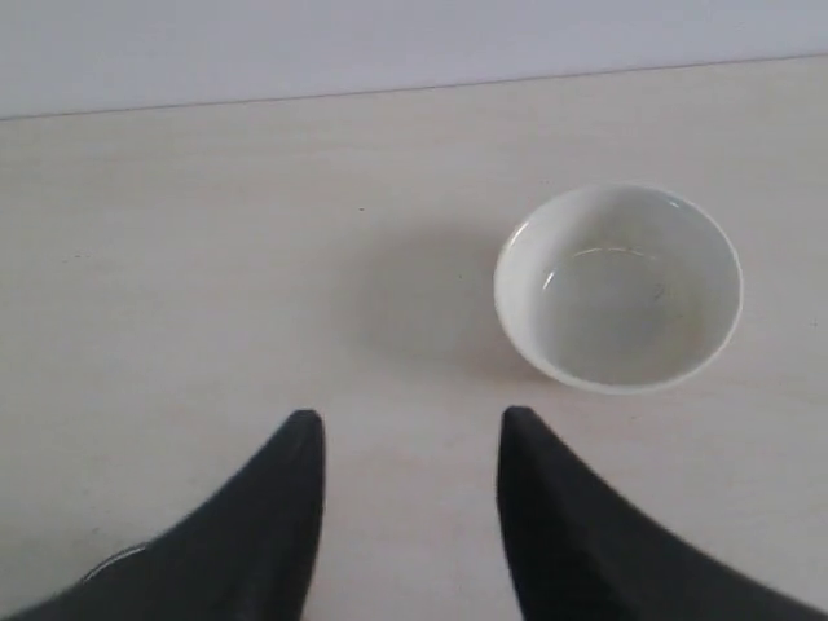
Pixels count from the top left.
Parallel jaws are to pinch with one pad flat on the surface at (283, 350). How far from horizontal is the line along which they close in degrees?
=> 90°
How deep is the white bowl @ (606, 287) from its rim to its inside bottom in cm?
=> 5.6cm
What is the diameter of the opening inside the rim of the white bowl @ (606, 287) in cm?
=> 11.6cm
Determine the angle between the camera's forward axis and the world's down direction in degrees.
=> 29°
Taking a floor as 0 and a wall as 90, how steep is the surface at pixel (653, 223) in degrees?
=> 63°
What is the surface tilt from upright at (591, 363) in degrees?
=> 89°
